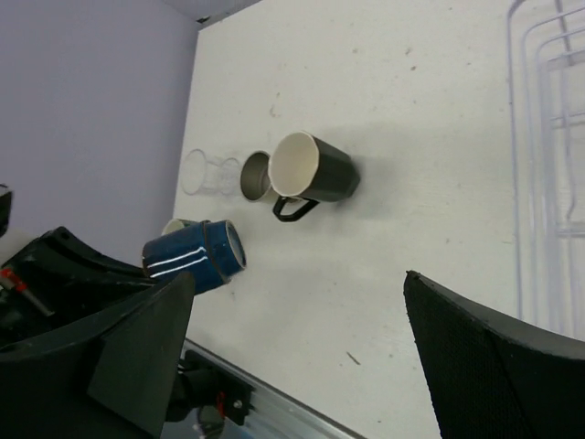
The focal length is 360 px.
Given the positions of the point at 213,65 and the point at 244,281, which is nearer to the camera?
the point at 244,281

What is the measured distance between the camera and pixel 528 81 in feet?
1.252

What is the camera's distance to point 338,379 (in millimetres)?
503

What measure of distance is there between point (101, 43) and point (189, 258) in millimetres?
666

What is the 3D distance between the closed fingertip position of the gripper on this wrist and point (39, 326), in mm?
243

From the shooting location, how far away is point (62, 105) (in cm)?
69.9

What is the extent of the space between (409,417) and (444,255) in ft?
0.658

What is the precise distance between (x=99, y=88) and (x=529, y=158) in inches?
31.03

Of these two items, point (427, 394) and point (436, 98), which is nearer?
point (427, 394)

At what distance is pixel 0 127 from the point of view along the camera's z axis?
63.2 cm

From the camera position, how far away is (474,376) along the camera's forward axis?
0.286 feet

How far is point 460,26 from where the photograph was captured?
0.438 m

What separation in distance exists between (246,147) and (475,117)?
41.4cm

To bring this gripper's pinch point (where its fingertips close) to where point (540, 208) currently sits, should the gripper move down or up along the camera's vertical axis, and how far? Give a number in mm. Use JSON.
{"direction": "up", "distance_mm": 34}

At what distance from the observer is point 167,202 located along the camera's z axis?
887mm

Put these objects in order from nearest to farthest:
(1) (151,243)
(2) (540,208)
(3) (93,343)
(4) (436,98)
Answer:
(3) (93,343) < (1) (151,243) < (2) (540,208) < (4) (436,98)

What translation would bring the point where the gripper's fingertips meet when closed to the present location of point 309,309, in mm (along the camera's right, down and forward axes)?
(16, 111, 400)

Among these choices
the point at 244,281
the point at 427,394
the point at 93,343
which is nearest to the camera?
the point at 93,343

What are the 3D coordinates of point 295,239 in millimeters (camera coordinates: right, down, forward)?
(-7, 22, 582)

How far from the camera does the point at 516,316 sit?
368 mm

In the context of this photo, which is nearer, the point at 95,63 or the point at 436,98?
the point at 436,98

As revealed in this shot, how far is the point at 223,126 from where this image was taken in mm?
750

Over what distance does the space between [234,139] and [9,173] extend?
413 mm

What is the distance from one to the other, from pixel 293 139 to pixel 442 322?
37.7 cm

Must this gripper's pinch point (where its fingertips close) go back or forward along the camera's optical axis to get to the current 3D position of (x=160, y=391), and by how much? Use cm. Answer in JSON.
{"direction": "back", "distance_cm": 3.4}

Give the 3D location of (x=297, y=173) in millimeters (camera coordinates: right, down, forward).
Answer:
(-3, -64, 448)

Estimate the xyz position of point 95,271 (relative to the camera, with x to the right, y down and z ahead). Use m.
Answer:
(-0.169, 0.038, 0.296)
